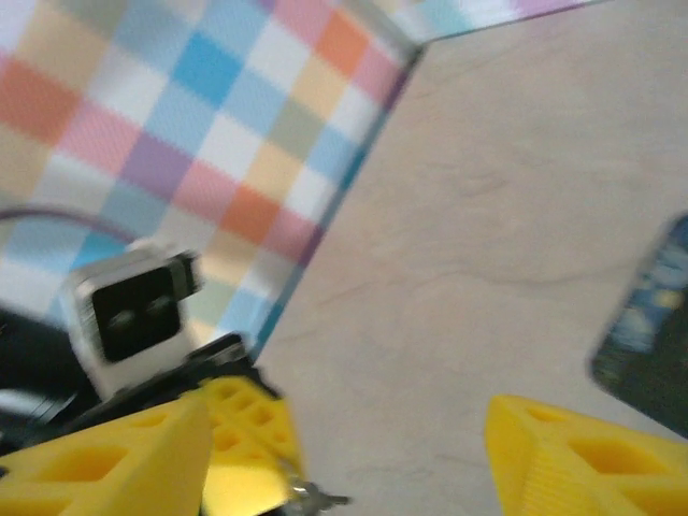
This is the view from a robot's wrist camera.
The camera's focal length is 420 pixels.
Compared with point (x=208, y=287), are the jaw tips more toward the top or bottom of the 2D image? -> The jaw tips are closer to the bottom edge than point (x=208, y=287).
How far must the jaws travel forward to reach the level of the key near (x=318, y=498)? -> 4.3 cm ahead.
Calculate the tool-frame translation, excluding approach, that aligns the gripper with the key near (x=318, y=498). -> You'd move 1.0 cm left and 9.1 cm down.
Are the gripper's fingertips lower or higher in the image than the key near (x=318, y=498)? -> In the image, the gripper's fingertips appear higher than the key near (x=318, y=498).
